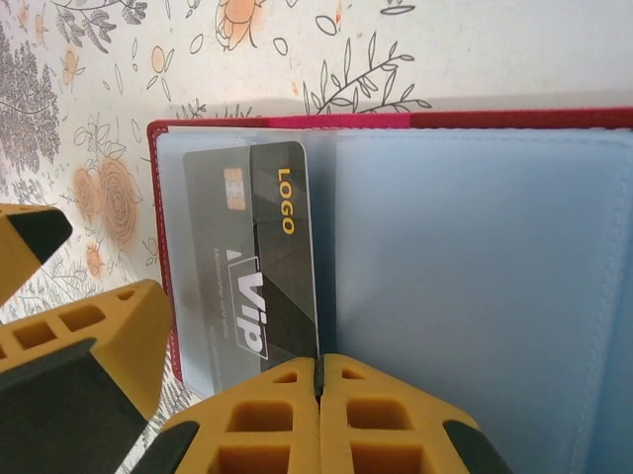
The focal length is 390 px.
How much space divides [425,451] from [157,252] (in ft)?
0.469

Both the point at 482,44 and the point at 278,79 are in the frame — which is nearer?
the point at 482,44

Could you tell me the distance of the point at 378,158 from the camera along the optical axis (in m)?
0.083

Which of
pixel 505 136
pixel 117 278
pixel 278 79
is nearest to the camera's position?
pixel 505 136

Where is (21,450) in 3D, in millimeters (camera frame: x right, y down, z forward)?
(-69, 50, 90)

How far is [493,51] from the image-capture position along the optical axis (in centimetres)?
6.9

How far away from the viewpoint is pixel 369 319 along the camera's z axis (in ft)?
0.298

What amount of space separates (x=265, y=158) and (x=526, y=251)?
0.060 meters

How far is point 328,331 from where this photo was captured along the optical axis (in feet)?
0.331

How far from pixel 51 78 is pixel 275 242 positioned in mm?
206

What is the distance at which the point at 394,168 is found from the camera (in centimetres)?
8.0

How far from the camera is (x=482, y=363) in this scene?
0.076m

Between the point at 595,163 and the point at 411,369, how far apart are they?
2.12 inches

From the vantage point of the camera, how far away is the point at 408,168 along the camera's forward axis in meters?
0.078

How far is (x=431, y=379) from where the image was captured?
0.084 metres

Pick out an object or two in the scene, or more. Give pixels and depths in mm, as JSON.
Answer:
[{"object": "card holder", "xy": [475, 297], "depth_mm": 74}, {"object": "dark VIP card", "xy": [262, 257], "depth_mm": 103}]

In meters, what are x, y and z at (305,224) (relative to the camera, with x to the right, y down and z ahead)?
(-0.003, -0.003, 0.090)

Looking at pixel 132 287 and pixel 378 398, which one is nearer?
pixel 378 398
